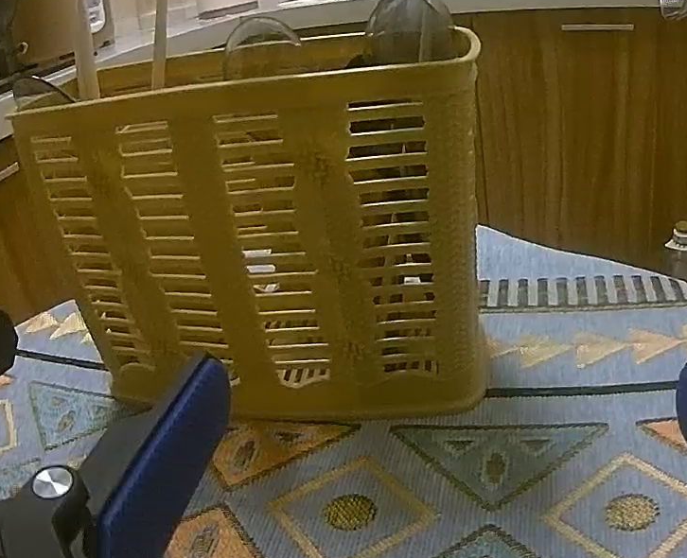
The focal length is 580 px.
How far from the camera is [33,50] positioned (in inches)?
45.02

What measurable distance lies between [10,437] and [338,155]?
0.227 m

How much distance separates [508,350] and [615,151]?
3.242ft

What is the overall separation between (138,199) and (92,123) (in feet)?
0.109

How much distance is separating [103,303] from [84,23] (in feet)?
0.434

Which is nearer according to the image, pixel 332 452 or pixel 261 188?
pixel 261 188

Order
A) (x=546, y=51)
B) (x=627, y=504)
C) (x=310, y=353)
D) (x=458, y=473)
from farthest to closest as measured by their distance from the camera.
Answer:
(x=546, y=51) > (x=310, y=353) > (x=458, y=473) > (x=627, y=504)

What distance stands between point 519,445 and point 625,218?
1098mm

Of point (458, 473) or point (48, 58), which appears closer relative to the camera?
point (458, 473)

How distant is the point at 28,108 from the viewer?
0.210 metres

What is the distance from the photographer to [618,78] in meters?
1.000

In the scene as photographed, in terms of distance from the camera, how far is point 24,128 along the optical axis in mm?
205

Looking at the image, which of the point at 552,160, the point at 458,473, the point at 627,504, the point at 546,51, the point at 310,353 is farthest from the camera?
the point at 552,160

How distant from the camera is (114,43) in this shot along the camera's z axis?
1280mm

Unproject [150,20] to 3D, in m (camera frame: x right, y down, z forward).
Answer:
(-0.636, -0.776, 1.632)

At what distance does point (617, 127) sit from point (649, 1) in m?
0.271

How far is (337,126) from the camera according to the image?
0.593 feet

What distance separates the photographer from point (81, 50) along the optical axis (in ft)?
0.810

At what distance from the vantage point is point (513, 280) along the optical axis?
1.043 feet

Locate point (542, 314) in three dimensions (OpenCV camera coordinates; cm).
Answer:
(10.2, 2.0, 28.8)

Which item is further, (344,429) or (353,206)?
(344,429)

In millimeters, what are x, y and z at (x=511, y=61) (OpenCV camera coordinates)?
(325, -429, 1061)

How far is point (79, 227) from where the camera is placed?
8.95 inches
